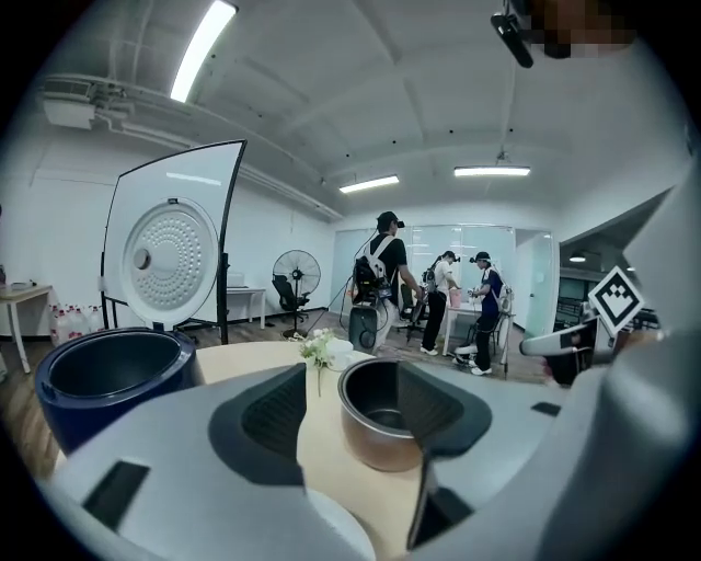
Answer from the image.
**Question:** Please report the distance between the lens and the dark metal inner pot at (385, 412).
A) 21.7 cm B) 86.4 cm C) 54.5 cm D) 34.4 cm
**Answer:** D)

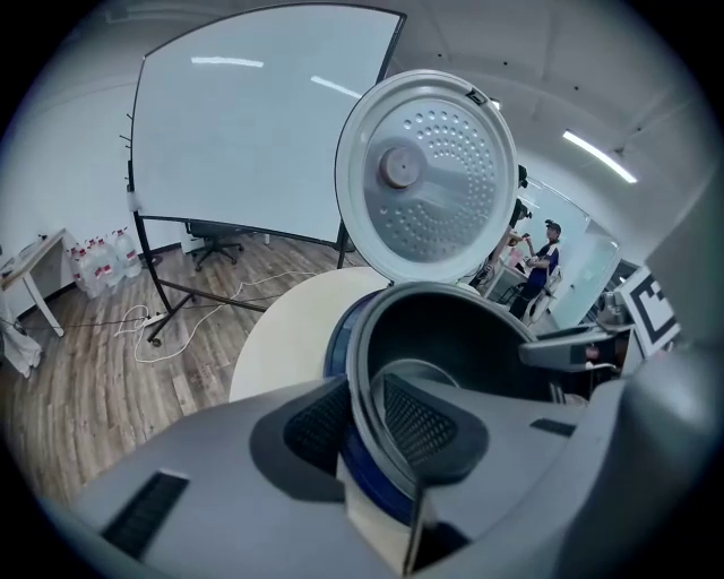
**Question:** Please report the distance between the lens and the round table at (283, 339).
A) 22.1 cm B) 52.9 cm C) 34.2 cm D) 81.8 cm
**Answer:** C)

